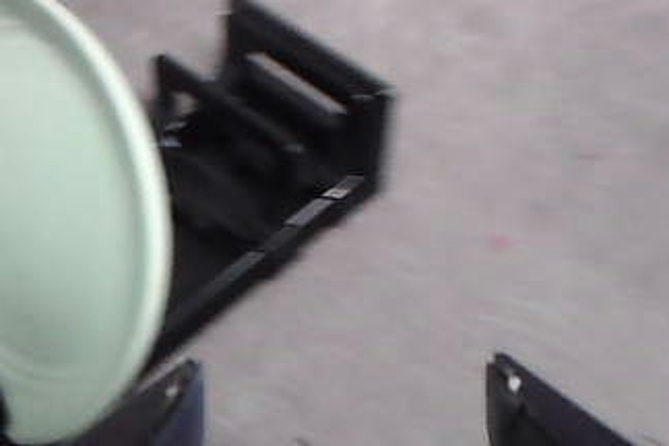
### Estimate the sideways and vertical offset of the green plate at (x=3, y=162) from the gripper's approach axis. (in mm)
151 mm to the left, then 57 mm down.

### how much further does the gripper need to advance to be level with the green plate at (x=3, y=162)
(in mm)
About 278 mm.

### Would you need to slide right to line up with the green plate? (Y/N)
N.

